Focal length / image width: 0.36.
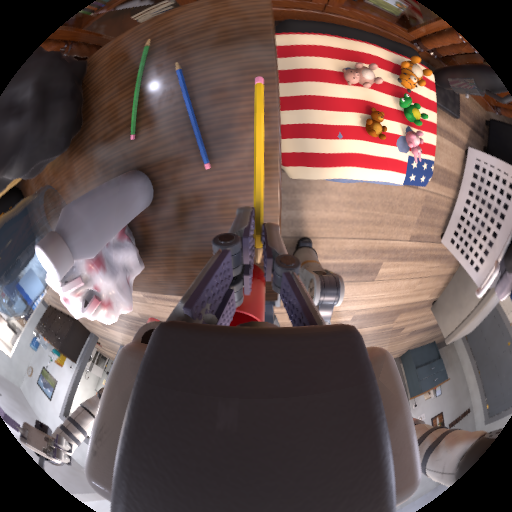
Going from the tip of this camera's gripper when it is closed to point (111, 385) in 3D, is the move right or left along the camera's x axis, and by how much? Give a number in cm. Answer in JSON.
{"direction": "left", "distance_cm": 3.7}

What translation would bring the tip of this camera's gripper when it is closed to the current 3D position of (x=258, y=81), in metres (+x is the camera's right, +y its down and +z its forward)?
(0.001, -0.142, -0.027)

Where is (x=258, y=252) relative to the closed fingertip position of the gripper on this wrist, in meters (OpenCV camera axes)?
(0.001, 0.006, 0.018)

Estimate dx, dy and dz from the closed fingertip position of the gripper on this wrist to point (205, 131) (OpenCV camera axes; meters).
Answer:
(-0.068, -0.155, 0.062)

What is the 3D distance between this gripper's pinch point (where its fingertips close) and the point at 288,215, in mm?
659

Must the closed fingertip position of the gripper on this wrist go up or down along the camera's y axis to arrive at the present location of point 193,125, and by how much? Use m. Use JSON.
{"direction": "up", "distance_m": 0.159}

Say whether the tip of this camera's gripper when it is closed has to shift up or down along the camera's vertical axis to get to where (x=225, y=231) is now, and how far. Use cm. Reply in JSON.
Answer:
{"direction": "up", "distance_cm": 3.0}

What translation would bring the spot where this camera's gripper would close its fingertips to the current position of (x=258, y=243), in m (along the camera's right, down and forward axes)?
(0.000, -0.001, 0.016)

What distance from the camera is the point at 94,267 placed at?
0.623 ft

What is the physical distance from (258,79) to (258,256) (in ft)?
0.529

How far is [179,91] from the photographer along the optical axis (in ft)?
0.509

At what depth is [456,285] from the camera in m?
0.804

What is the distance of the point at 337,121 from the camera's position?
15.60 inches

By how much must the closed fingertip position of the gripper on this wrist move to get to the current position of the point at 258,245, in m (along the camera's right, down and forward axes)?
(0.000, 0.001, 0.016)

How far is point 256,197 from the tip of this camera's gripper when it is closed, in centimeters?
3.7

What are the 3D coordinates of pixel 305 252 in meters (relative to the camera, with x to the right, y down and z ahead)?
(0.211, -0.015, 0.756)

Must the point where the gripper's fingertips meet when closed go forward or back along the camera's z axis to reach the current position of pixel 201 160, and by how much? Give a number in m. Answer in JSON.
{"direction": "forward", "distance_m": 0.088}

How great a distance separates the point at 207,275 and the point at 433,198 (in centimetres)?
111.7

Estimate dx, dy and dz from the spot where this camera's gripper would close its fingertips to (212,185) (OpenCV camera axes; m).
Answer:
(-0.064, -0.092, 0.111)

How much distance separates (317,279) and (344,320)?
102.6cm
